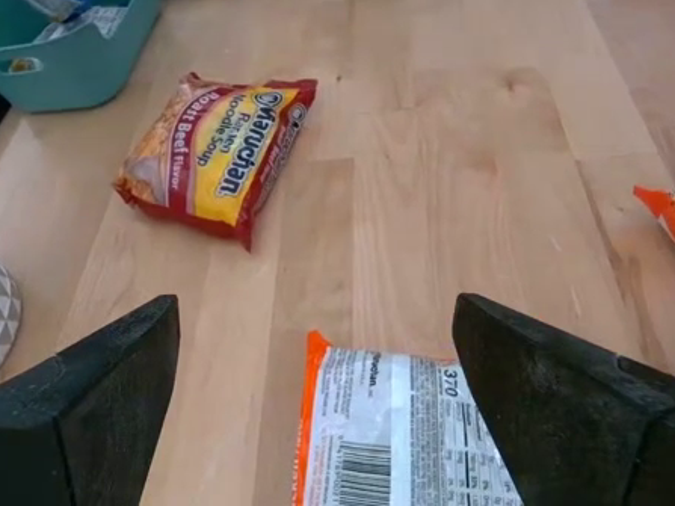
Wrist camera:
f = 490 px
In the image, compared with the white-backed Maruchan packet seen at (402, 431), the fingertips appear higher.
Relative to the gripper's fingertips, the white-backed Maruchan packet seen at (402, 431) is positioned 0.043 meters to the right, 0.092 meters down and 0.070 meters forward.
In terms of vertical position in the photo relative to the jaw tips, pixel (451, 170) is further up.
